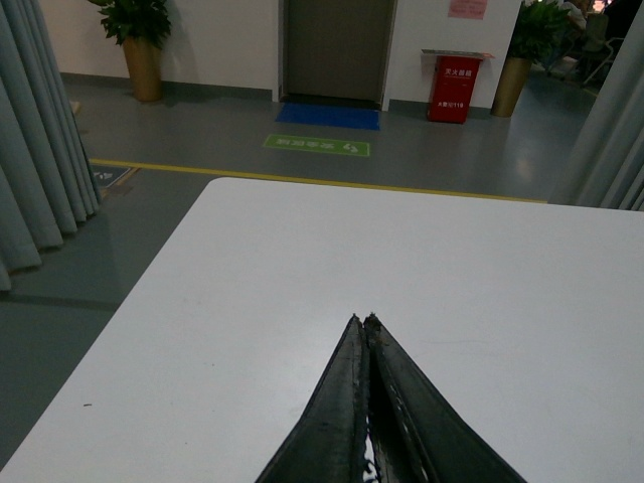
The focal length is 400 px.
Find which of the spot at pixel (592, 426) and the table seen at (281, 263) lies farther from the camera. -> table seen at (281, 263)
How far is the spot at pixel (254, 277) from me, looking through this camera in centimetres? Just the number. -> 47.9
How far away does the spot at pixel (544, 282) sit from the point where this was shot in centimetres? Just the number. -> 50.4
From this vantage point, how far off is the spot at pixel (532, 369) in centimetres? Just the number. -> 37.6
